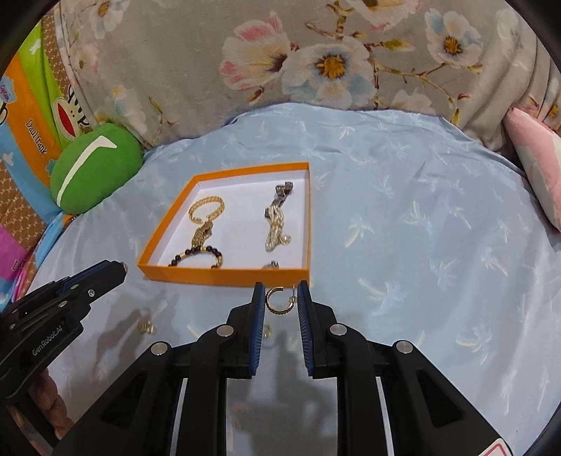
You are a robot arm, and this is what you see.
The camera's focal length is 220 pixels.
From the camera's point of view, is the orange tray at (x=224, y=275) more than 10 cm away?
yes
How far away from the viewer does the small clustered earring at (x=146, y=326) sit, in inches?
7.7 in
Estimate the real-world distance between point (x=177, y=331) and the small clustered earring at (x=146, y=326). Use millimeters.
46 mm
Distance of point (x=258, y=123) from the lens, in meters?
0.460 m
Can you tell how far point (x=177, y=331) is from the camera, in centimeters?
19.2 cm
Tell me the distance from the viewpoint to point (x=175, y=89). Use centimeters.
42.9 cm
